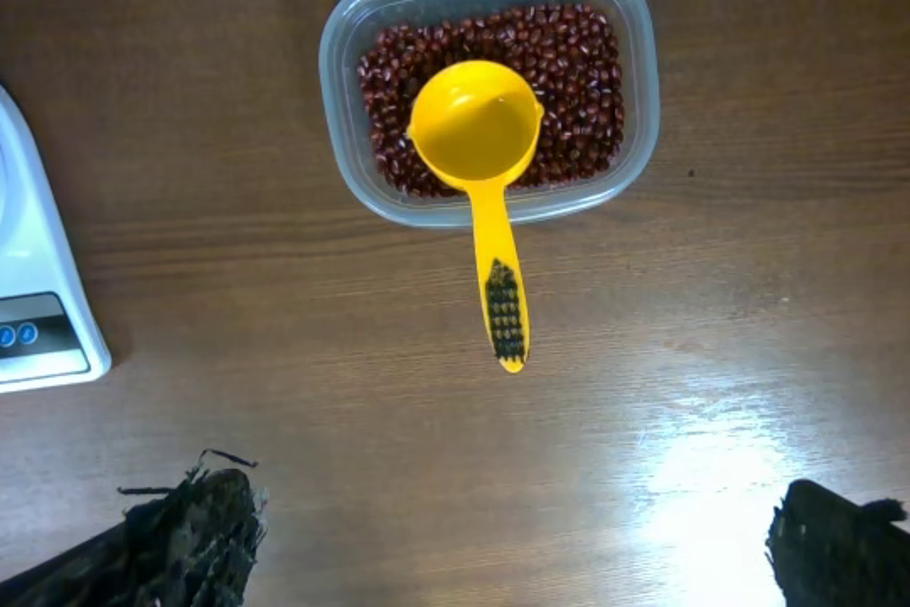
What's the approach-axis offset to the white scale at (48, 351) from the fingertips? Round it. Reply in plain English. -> Along the gripper's pointing direction, the white scale at (48, 351) lies ahead of the fingertips by 23 cm.
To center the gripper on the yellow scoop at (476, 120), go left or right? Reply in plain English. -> Relative to my fingers, the yellow scoop at (476, 120) is on my left.
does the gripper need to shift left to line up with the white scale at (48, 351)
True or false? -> True
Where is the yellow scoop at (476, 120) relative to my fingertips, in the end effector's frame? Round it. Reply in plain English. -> The TCP reaches the yellow scoop at (476, 120) after a tool-frame translation of 2 cm to the left, 4 cm up and 22 cm forward.
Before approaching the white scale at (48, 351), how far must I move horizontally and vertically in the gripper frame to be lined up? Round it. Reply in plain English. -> In the gripper's frame, pointing the fingers straight at the white scale at (48, 351) calls for a shift of 30 cm to the left and 10 cm down.
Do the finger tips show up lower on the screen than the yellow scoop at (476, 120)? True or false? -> True.
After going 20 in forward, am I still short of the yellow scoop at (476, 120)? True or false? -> False
